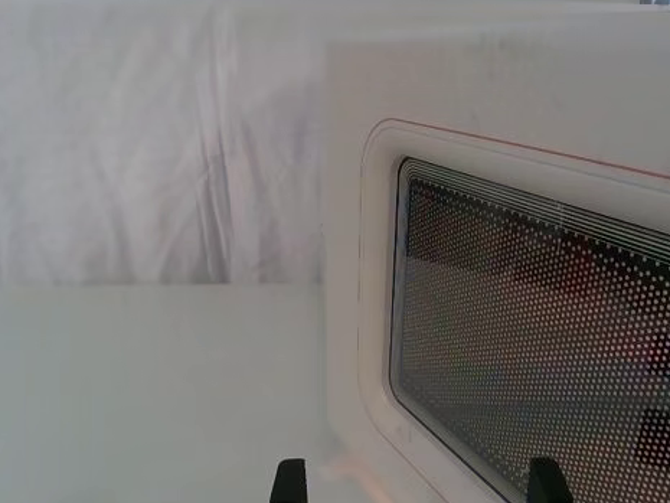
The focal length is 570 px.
Out of the spot at pixel (175, 408) and the spot at pixel (173, 248), which is closer in? The spot at pixel (175, 408), it seems.
From the camera, how far is the spot at pixel (628, 193), in meters? 0.161 m from the camera.
I want to know how far the spot at pixel (19, 447) is from the camera. Measure in meters. The camera is 0.377 m from the spot at pixel (19, 447).
Which is the closer of the two, the spot at pixel (226, 49) or the spot at pixel (373, 202)? The spot at pixel (373, 202) is nearer.
